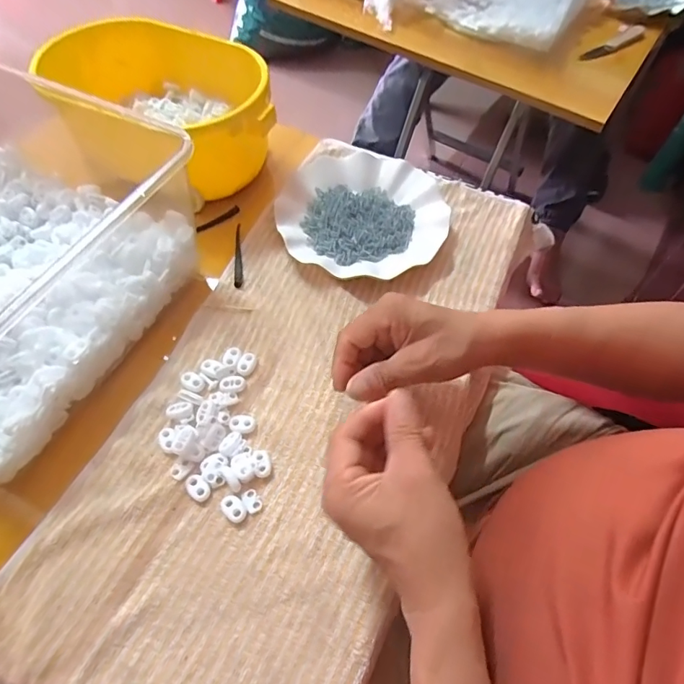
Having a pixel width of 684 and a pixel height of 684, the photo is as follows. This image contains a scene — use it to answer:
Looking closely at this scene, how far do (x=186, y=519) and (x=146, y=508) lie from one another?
0.106ft

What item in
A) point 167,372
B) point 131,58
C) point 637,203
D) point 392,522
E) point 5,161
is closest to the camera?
point 392,522

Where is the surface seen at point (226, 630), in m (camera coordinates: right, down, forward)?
(-0.080, 0.201, 0.310)

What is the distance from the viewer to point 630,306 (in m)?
0.38

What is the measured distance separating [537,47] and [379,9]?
259 mm

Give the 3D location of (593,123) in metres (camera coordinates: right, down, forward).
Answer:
(0.373, -0.319, 0.683)

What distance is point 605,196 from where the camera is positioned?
4.215 feet

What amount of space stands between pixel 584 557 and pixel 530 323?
178 mm

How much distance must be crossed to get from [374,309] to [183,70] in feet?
1.45

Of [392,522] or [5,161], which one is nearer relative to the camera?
[392,522]

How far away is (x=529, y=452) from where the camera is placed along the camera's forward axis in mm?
439

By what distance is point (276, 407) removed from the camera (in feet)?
1.33

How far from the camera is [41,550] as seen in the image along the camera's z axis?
338mm

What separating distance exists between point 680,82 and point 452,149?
660 millimetres

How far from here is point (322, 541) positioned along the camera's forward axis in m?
0.34

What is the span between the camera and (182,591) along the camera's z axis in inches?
12.74

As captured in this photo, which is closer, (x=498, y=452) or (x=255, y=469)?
(x=255, y=469)

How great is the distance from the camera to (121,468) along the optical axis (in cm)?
37.3

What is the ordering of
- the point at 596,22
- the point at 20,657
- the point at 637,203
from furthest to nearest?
the point at 637,203, the point at 596,22, the point at 20,657

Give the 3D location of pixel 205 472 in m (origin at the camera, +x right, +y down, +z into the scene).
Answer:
(-0.108, 0.105, 0.364)

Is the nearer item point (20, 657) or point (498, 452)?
point (20, 657)

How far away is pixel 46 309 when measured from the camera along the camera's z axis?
39.6 centimetres

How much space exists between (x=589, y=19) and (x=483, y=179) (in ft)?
1.97
